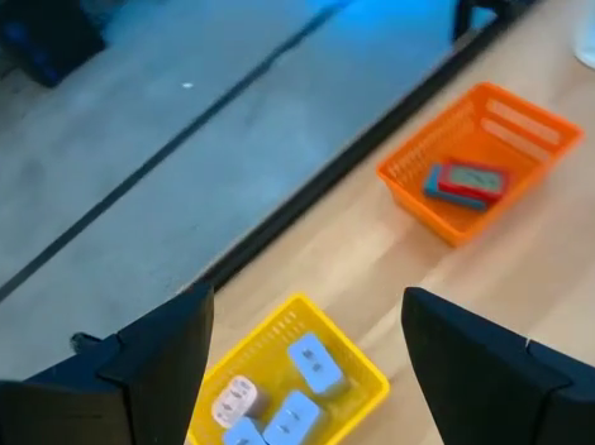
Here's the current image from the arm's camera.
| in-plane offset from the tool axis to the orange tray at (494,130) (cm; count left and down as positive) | (-23, -1) |
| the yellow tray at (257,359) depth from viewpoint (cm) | 38 |
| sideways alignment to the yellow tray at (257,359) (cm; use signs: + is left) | 2 |
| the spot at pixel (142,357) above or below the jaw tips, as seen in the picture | below |
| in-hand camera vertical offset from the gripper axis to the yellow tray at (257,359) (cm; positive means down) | 19 |
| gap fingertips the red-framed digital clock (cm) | 35 |
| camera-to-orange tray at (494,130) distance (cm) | 43 |
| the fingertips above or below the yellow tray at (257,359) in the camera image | above |
